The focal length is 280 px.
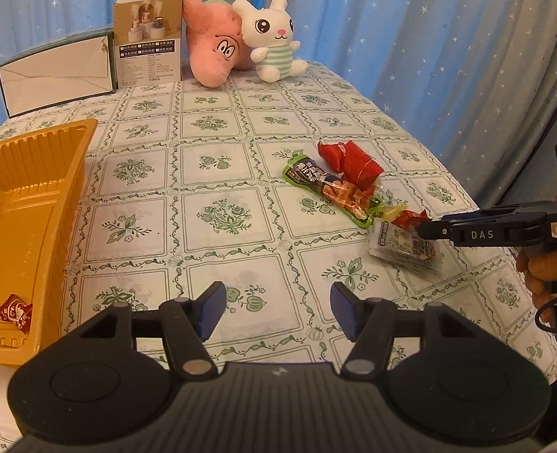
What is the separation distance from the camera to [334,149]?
32.8cm

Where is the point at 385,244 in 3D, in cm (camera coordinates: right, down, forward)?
(10.2, 1.8, 25.2)

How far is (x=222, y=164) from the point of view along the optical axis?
32.2 cm

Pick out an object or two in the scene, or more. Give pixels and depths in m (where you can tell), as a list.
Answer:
- tall carton (148, 43): 0.393 m
- flat white box (55, 77)
- green-edged pack (331, 191): 0.294 m
- white rabbit plush (271, 40): 0.443 m
- orange tray (37, 193)
- pink plush (212, 55): 0.434 m

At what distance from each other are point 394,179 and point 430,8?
2.163 feet

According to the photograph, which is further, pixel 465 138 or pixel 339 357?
pixel 465 138

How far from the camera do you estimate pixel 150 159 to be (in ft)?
1.019

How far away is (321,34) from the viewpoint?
0.647m

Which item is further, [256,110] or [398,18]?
[398,18]

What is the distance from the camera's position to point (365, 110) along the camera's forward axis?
18.94 inches

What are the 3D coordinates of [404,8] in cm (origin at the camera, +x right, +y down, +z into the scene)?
(37.6, -64.5, 57.0)

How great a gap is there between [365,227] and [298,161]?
0.354 ft

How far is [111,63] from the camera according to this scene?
0.383 m

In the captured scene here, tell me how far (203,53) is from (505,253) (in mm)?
603

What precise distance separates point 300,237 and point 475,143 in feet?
3.449

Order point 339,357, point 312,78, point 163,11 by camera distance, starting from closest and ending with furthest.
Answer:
point 339,357, point 163,11, point 312,78

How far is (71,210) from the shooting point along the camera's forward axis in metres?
0.212

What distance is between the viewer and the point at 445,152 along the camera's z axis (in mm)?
996
